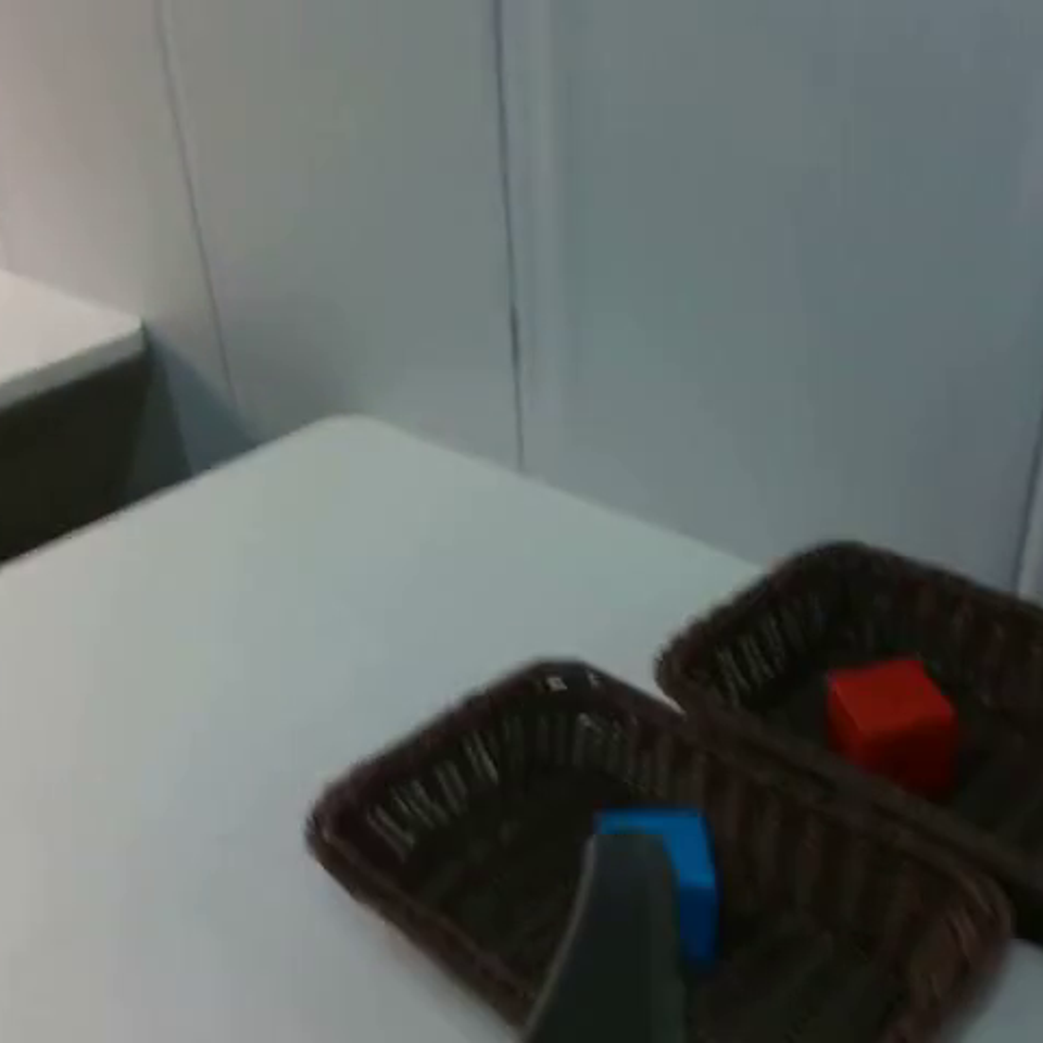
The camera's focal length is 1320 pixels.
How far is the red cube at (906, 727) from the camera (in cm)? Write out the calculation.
Physical size ≈ 6.3 cm
Endpoints: (828, 727), (957, 727)
Size in pixels = 957 - 828 = 129 px
Depth = focal length × physical size / size in pixels = 1320 × 6.3 / 129 = 64.5 cm
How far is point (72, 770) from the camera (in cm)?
78.2
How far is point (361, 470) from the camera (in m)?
1.085
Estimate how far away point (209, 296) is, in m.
1.252
